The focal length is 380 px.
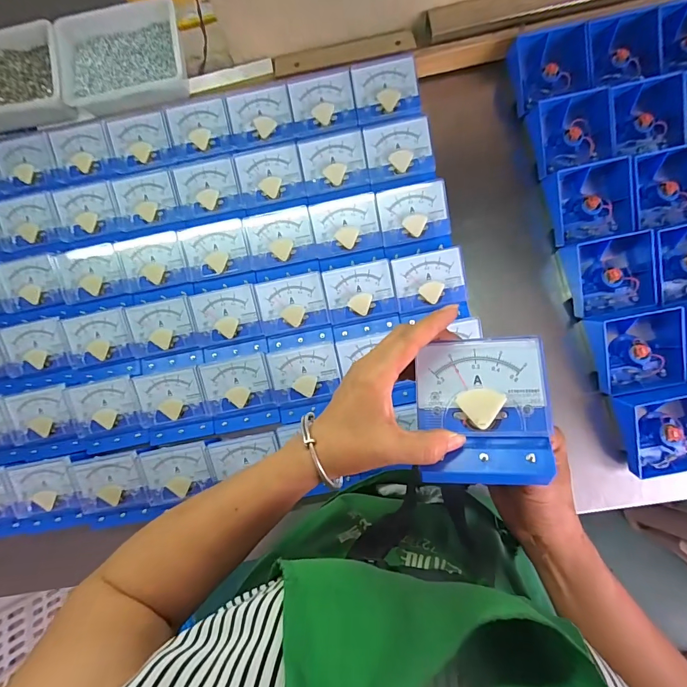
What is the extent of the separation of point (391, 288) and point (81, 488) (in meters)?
0.470

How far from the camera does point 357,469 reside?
264 mm

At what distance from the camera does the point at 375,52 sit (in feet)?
1.818

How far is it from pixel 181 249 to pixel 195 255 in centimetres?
2.0

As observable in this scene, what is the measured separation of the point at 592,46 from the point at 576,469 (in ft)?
1.865

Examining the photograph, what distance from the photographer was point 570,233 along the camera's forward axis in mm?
509

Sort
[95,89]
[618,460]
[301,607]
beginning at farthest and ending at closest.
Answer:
1. [95,89]
2. [618,460]
3. [301,607]

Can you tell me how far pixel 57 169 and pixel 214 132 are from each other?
243 mm

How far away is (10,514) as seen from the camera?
1.627 ft

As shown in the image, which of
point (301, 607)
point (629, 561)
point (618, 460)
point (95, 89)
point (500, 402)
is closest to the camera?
point (301, 607)

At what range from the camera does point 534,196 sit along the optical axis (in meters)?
0.548

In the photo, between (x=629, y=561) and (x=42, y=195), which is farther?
(x=629, y=561)

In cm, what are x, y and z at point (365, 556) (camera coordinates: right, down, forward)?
(1.8, 17.4, 30.8)

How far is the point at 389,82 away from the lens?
0.539 m

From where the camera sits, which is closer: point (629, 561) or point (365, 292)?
point (365, 292)

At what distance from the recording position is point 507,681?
0.550 feet

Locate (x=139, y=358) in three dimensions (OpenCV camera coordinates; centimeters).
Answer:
(-27.6, 2.1, 51.7)

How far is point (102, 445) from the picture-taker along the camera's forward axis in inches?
20.09

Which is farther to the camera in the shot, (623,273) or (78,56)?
(78,56)

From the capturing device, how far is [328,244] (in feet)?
1.702

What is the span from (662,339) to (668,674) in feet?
1.159

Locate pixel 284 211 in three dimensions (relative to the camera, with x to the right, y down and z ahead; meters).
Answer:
(-0.078, -0.175, 0.517)

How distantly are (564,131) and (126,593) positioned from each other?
2.268 ft
